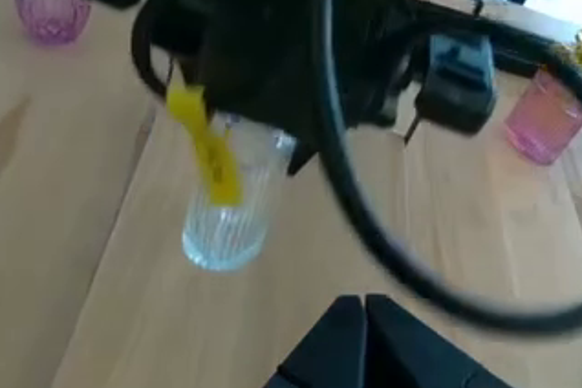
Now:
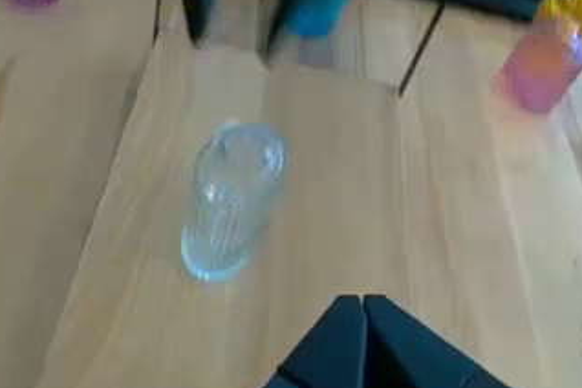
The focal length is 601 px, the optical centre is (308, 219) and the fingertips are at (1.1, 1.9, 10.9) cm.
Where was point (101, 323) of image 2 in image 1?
[107, 357]
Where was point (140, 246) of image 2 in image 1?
[148, 280]
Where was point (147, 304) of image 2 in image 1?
[153, 339]
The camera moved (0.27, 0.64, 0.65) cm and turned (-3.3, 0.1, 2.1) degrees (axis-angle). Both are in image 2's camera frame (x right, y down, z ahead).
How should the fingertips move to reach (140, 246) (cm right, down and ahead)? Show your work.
Match in image 1: (148, 280)
Lens distortion: small
With the camera's turn undone = (148, 280) rotated by (3.3, -0.1, -2.1) degrees = (149, 251)
Parallax in x = 149 - 140 = 9 px, too small to triangulate
Depth by eye ≈ 34.1 cm
Right of the camera = (x - centre x) × depth / focal length = (140 - 308) × 34.1 / 601 = -9.5 cm
Down from the camera = (y - centre y) × depth / focal length = (246 - 219) × 34.1 / 601 = 1.5 cm
Offset = (right, down, depth) - fingertips = (-9.5, 1.5, 34.1) - (1.1, 1.9, 10.9) = (-10.6, -0.4, 23.2) cm
Between the fingers? no
